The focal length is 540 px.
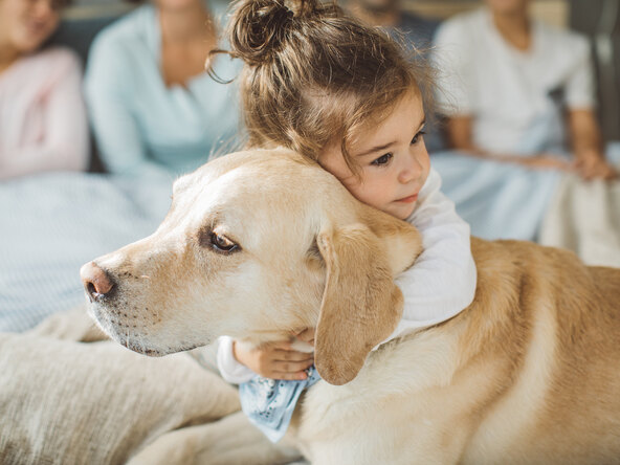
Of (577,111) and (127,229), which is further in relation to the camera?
(577,111)

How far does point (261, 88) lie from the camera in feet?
4.66

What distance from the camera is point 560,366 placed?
1212 mm

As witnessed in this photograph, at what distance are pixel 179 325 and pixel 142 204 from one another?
1714mm

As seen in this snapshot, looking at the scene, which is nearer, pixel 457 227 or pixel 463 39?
pixel 457 227

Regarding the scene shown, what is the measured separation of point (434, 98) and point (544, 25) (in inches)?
109

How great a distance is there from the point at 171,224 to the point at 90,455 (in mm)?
653

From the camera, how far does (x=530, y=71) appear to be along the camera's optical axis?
3743mm

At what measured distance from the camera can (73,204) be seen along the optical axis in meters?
2.58

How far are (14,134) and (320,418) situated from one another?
2.84m

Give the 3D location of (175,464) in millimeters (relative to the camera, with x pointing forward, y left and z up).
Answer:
(1356, 337, -582)

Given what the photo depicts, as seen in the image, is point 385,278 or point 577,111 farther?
point 577,111

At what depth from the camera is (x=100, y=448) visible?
1376mm

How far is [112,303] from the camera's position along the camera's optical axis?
1073 mm

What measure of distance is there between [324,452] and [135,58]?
2.82 metres

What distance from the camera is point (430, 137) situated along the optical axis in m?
3.58

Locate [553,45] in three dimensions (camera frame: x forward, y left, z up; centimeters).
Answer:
(379, -170, 130)

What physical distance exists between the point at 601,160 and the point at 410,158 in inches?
89.2

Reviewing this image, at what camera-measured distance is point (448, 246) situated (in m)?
1.22

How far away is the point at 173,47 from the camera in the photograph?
134 inches

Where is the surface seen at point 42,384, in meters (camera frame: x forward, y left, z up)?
(1.41, 0.70, -0.40)

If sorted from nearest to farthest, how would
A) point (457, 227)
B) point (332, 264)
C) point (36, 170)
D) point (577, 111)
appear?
point (332, 264)
point (457, 227)
point (36, 170)
point (577, 111)

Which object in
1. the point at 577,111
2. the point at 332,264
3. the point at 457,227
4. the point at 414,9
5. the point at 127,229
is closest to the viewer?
the point at 332,264
